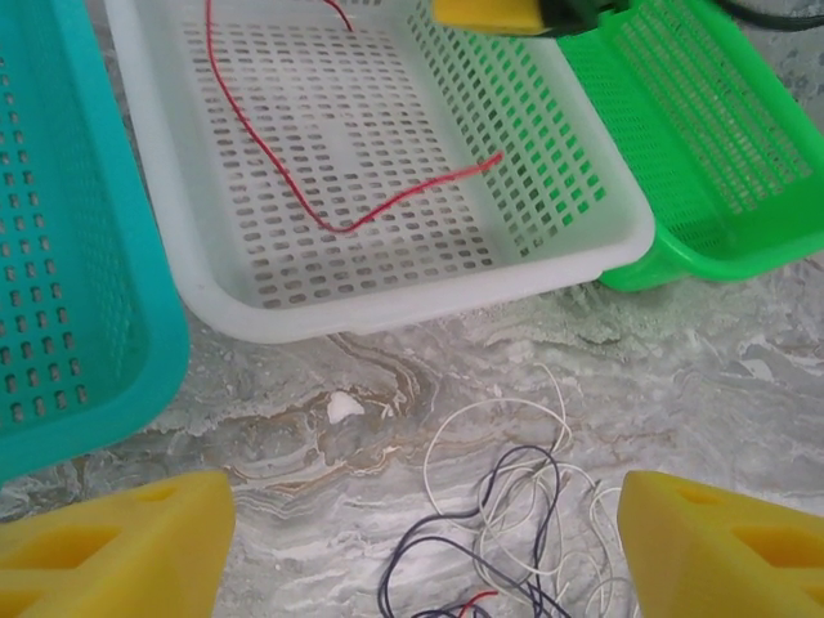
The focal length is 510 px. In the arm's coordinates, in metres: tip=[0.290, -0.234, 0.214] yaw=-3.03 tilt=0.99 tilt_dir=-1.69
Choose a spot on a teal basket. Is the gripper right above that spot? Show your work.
Teal basket: pixel (93, 321)
Where the gripper would land: (295, 553)
Gap right in the image: about -0.121 m
Gap up in the image: about 0.107 m
Image right, in the arm's axes = (cos(yaw), sin(yaw)) = (cos(-3.03), sin(-3.03)) = (-0.994, -0.111)
Image up, in the arm's axes = (-sin(yaw), cos(yaw)) = (0.111, -0.994)
Move = gap right * image right + gap up * image up = -0.121 * (-0.994, -0.111) + 0.107 * (0.111, -0.994) = (0.132, -0.093) m
New position = tip + move = (0.290, -0.234) + (0.132, -0.093) = (0.422, -0.327) m
Distance to move = sqrt(0.132^2 + (-0.093)^2) = 0.161 m
Lined up (within 0.02 m)? 0.161 >= 0.02, so no
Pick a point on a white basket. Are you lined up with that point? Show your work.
White basket: pixel (402, 102)
Where the gripper would land: (295, 553)
Gap right in the image: about 0.042 m
Gap up in the image: about 0.333 m
Image right, in the arm's axes = (cos(yaw), sin(yaw)) = (cos(-3.03), sin(-3.03)) = (-0.994, -0.111)
Image up, in the arm's axes = (-sin(yaw), cos(yaw)) = (0.111, -0.994)
Move = gap right * image right + gap up * image up = 0.042 * (-0.994, -0.111) + 0.333 * (0.111, -0.994) = (-0.005, -0.336) m
New position = tip + move = (0.290, -0.234) + (-0.005, -0.336) = (0.285, -0.570) m
Distance to move = sqrt((-0.005)^2 + (-0.336)^2) = 0.336 m
Lined up (within 0.02 m)? 0.336 >= 0.02, so no
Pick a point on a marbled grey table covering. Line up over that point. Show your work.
Marbled grey table covering: pixel (690, 379)
Where the gripper would land: (295, 553)
Gap right in the image: about 0.292 m
Gap up in the image: about 0.131 m
Image right, in the arm's axes = (cos(yaw), sin(yaw)) = (cos(-3.03), sin(-3.03)) = (-0.994, -0.111)
Image up, in the arm's axes = (-sin(yaw), cos(yaw)) = (0.111, -0.994)
Move = gap right * image right + gap up * image up = 0.292 * (-0.994, -0.111) + 0.131 * (0.111, -0.994) = (-0.276, -0.163) m
New position = tip + move = (0.290, -0.234) + (-0.276, -0.163) = (0.014, -0.397) m
Distance to move = sqrt((-0.276)^2 + (-0.163)^2) = 0.321 m
Lined up before moving (within 0.02 m)? 0.321 >= 0.02, so no
